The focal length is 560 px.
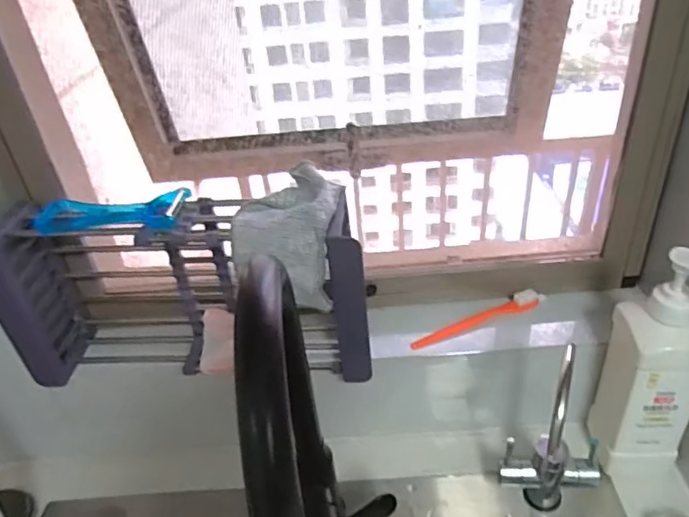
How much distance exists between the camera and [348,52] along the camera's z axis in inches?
28.07

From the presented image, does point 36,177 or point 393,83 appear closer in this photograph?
point 36,177

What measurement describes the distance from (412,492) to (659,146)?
1.530ft

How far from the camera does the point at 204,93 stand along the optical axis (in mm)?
518

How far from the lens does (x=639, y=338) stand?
534 mm

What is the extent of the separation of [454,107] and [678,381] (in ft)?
1.458

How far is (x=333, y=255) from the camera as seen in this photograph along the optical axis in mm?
504

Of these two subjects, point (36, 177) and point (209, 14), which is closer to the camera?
point (209, 14)

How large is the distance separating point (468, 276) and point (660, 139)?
25.2cm

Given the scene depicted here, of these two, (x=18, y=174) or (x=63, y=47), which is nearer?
(x=18, y=174)

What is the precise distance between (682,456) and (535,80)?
54.2 cm

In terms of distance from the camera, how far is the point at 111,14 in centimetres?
67.9

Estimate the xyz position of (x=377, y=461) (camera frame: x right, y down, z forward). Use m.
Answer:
(0.041, 0.252, 0.696)

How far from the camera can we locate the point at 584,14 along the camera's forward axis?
0.742 m

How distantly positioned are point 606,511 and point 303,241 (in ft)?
1.552

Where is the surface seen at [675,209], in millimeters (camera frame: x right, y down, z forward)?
(379, -56, 624)

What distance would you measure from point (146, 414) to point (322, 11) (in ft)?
1.756

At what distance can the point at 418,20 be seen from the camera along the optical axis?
27.85 inches

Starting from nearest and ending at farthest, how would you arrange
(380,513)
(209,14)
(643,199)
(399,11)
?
(209,14) → (380,513) → (643,199) → (399,11)

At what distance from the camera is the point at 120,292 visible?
671 mm

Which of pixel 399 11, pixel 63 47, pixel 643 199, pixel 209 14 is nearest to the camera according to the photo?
pixel 209 14

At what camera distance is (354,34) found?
2.300ft

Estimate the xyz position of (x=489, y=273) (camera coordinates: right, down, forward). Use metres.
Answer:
(0.176, 0.018, 0.672)
